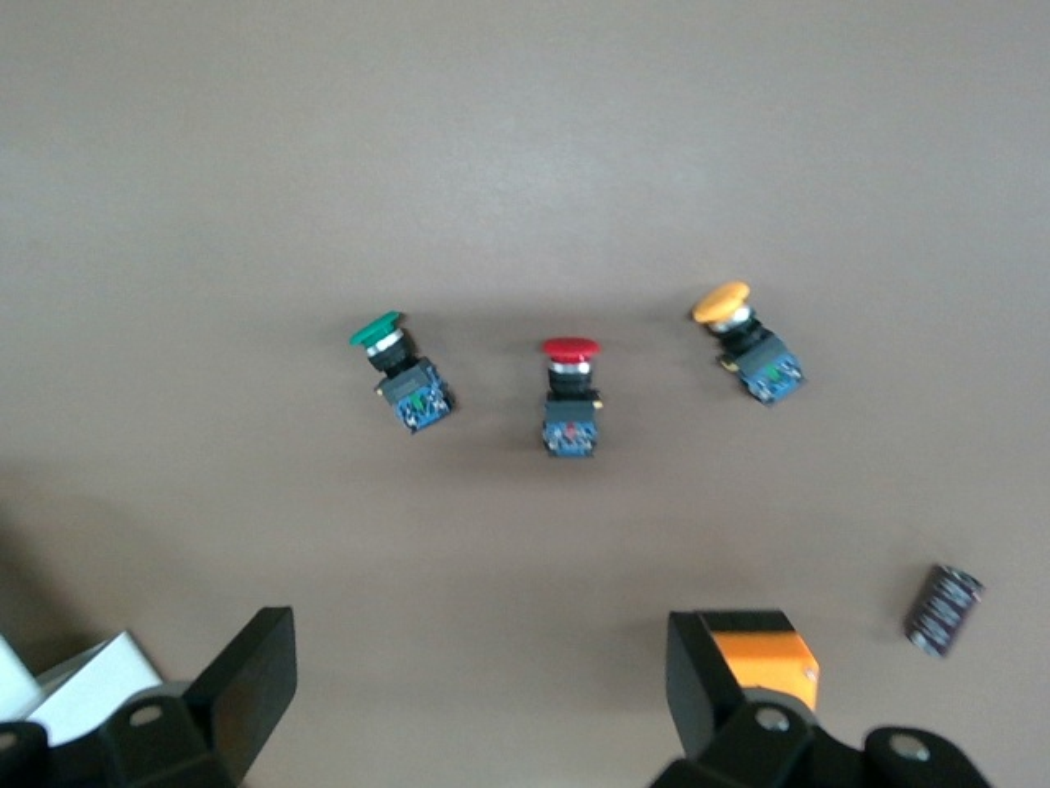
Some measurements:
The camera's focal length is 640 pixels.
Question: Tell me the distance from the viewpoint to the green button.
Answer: about 43.0 centimeters

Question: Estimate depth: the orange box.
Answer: about 44.8 centimeters

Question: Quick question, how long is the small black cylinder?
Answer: about 6.5 centimeters

